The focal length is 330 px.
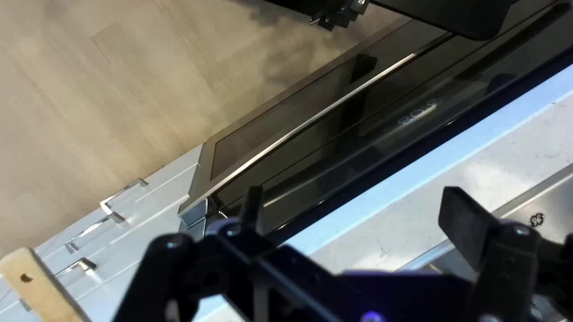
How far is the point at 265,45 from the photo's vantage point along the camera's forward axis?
1.027 meters

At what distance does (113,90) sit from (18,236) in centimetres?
61.2

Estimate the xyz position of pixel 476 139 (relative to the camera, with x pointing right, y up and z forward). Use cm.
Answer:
(17.1, 2.0, 30.0)

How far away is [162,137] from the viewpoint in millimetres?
1073

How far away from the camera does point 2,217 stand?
107.7cm

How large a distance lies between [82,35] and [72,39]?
32 millimetres

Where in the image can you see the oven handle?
(313,120)

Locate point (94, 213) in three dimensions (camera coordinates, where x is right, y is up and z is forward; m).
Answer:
(-0.654, -0.173, 1.104)

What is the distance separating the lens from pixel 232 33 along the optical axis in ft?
3.288

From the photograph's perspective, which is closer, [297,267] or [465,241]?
[297,267]

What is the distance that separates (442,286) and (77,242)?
1173mm

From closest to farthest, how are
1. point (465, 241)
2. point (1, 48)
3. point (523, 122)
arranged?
point (465, 241)
point (523, 122)
point (1, 48)

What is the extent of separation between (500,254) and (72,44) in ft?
3.770

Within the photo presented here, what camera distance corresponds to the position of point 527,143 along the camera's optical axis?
0.981 ft

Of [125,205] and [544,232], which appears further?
[125,205]

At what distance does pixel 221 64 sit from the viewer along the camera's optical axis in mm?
1027

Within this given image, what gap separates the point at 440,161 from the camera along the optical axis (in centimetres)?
30.1

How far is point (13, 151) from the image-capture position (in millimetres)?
1015
